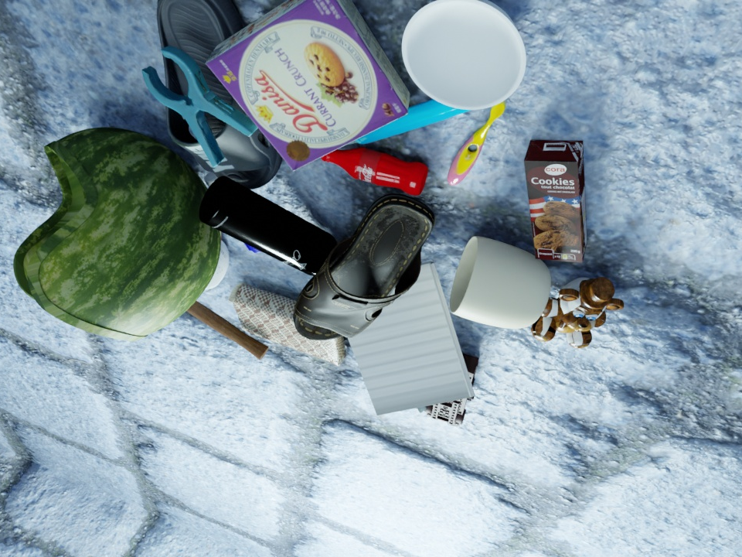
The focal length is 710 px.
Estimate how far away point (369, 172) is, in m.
0.770
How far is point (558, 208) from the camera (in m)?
0.723
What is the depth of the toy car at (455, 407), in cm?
105.9
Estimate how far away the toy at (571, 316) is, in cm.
83.0
